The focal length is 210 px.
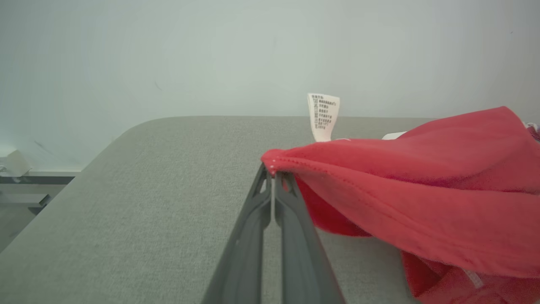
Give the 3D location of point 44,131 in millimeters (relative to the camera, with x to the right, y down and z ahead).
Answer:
(-722, -91, 608)

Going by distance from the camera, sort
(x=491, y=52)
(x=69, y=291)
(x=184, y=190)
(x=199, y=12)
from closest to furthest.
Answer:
(x=69, y=291), (x=184, y=190), (x=199, y=12), (x=491, y=52)

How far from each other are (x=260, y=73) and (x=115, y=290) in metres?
0.526

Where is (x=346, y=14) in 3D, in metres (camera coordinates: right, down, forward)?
(0.183, -0.354, 0.480)

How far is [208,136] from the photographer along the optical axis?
1.202 ft

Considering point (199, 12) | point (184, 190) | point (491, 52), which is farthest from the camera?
point (491, 52)

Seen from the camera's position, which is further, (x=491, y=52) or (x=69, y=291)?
(x=491, y=52)

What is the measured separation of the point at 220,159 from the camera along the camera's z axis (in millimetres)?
308

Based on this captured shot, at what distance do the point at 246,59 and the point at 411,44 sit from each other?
0.438 meters

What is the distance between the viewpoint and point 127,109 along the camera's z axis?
0.584m

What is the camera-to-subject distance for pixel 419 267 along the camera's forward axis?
7.19 inches

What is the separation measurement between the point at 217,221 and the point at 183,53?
1.570ft

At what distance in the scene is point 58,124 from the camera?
1.962ft

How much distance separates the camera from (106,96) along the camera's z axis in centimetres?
56.2

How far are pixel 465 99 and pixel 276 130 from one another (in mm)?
657

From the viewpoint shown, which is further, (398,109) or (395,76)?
(398,109)

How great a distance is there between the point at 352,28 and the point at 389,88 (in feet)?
0.667

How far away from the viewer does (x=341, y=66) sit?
1.786ft

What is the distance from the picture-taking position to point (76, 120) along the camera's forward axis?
0.595 metres

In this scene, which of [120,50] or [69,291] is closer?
[69,291]

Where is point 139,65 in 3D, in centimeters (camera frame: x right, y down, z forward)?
(-34.6, -25.1, 52.2)

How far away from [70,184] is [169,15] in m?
0.423

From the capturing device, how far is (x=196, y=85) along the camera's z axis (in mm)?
557
